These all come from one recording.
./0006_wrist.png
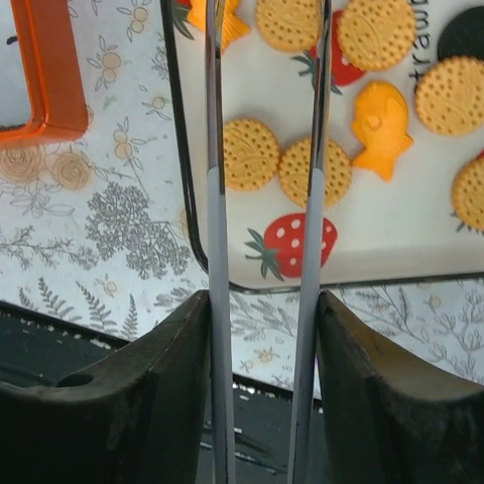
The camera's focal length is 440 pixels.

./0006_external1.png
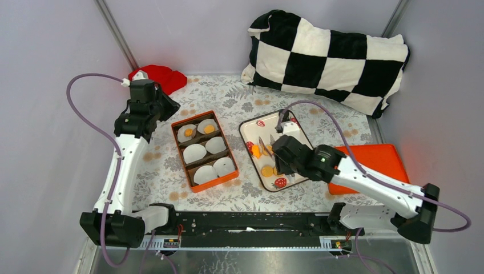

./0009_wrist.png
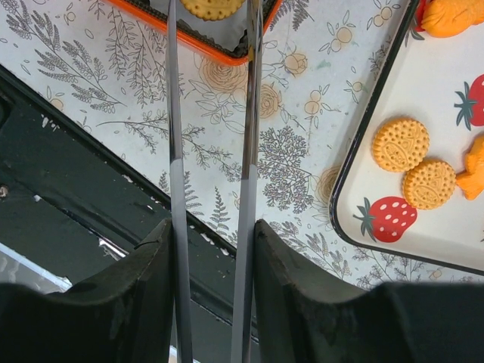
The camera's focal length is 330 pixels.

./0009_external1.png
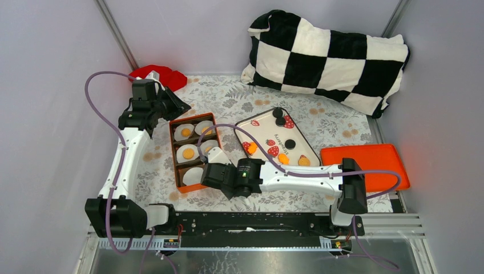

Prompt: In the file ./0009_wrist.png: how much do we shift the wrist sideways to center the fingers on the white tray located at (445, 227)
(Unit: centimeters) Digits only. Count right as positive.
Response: +23

